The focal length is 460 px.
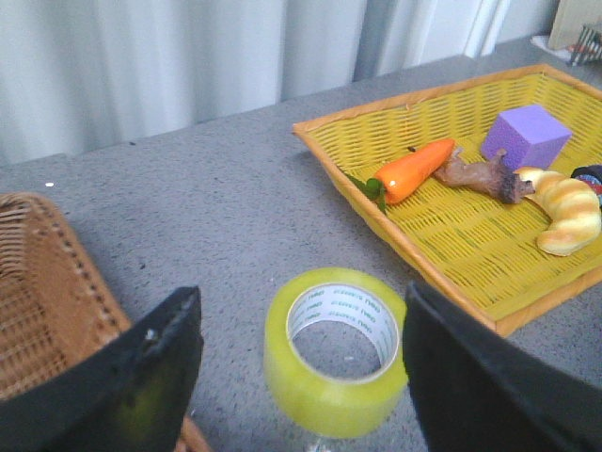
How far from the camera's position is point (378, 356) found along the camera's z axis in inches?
14.73

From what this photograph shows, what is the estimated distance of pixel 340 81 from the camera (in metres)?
0.73

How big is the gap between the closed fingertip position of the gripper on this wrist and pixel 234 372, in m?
0.26

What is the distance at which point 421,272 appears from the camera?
0.37 m

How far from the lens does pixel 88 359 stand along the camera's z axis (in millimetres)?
78

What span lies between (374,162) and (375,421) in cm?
29.7

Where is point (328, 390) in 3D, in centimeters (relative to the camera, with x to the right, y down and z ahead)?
(1.8, 11.8, 30.0)

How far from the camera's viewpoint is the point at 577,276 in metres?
0.39

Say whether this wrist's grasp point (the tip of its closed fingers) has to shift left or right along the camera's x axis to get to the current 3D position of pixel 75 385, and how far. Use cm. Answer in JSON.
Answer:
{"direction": "left", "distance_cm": 3.3}

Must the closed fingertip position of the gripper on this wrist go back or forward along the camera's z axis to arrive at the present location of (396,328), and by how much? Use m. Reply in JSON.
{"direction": "forward", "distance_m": 0.224}

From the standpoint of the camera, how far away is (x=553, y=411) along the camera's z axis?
0.06 meters

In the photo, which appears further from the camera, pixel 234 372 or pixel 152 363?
pixel 234 372

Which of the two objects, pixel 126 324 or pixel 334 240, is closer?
pixel 126 324

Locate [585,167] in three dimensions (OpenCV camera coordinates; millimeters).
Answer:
(314, -44, 518)

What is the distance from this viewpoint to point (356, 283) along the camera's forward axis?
1.204ft

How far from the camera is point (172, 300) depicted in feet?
0.33

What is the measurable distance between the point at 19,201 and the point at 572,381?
388 mm

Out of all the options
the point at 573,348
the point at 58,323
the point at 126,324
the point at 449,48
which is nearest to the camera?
the point at 126,324

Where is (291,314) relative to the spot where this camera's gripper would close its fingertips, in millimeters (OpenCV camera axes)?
(-7, 47, 230)

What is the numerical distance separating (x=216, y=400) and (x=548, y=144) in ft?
1.42

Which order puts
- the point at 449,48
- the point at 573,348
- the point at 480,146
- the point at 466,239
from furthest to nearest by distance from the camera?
the point at 449,48 > the point at 480,146 > the point at 466,239 > the point at 573,348

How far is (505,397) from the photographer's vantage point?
0.211ft

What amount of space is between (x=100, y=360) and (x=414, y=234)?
411 millimetres

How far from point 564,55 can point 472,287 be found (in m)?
0.68

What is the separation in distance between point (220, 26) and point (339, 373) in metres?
0.42

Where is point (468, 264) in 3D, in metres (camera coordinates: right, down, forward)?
(0.158, 0.054, 0.440)

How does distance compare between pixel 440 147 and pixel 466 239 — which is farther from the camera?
pixel 440 147
